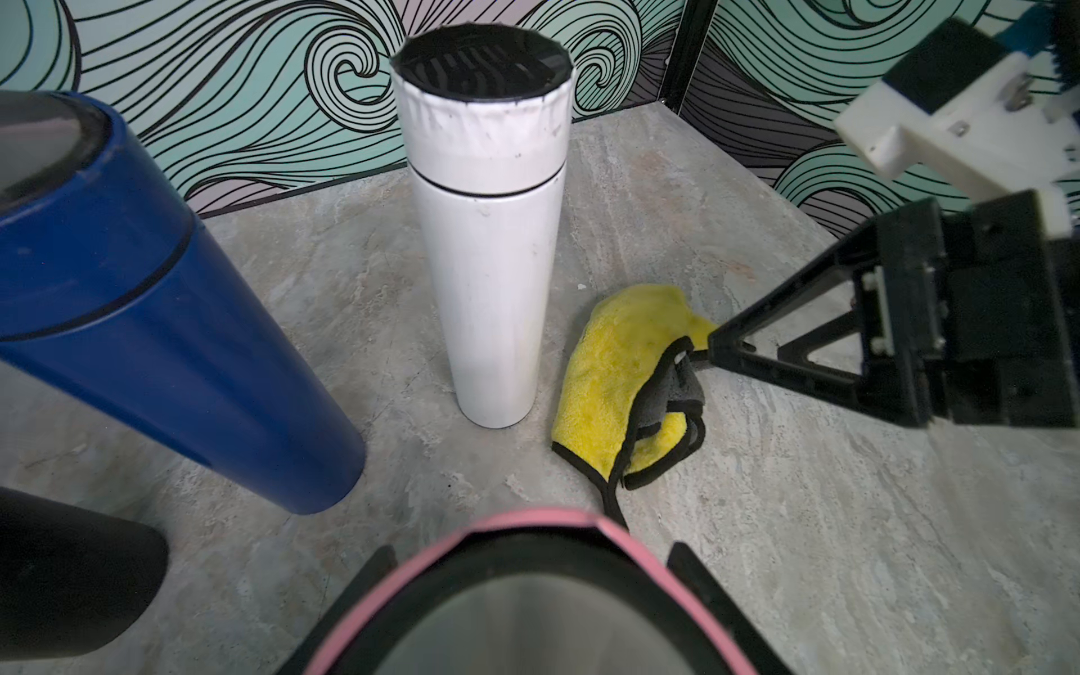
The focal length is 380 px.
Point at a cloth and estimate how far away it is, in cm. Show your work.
Pixel: (628, 427)
Opposite edges: (562, 386), (701, 418)
Apparent size = √((701 - 562)² + (418 - 386)²) = 143 px
Physical size ≈ 10.2 cm
Depth = focal length × physical size / apparent size = 380 × 10.2 / 143 = 27.1 cm
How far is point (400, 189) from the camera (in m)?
0.44
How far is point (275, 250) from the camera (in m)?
0.38
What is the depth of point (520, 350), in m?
0.22
